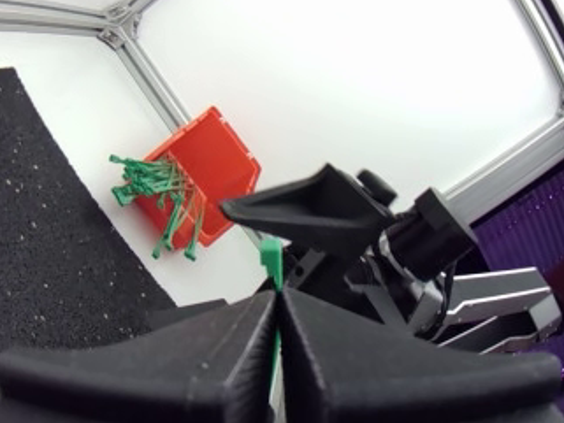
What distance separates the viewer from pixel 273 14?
2.308 feet

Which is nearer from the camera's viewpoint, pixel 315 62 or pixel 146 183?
pixel 146 183

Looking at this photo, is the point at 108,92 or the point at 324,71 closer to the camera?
the point at 108,92

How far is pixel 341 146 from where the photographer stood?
0.78m

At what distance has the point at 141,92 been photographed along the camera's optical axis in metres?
0.73

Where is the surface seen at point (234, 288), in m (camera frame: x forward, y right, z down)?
(0.650, -0.078, 0.129)

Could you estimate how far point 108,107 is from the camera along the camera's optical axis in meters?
0.59

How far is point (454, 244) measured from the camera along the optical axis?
276 mm

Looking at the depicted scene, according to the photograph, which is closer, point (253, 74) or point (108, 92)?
point (108, 92)

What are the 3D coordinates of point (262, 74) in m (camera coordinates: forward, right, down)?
(0.746, -0.038, -0.267)

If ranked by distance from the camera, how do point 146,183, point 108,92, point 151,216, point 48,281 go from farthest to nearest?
point 108,92 → point 151,216 → point 146,183 → point 48,281

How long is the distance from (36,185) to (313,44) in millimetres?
561

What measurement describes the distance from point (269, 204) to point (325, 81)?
57.1cm

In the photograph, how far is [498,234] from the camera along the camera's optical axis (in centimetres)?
247.7

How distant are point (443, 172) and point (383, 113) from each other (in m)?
0.18

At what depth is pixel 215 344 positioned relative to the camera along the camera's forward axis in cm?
6.2

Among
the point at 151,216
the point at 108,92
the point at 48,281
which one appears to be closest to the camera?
the point at 48,281

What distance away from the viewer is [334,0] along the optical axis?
682mm

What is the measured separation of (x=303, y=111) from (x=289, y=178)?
0.14 m

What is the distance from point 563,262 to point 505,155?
2064mm

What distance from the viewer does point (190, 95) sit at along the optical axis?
773 mm

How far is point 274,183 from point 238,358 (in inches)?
30.47

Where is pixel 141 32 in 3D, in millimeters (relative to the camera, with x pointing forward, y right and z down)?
(736, -294, -372)
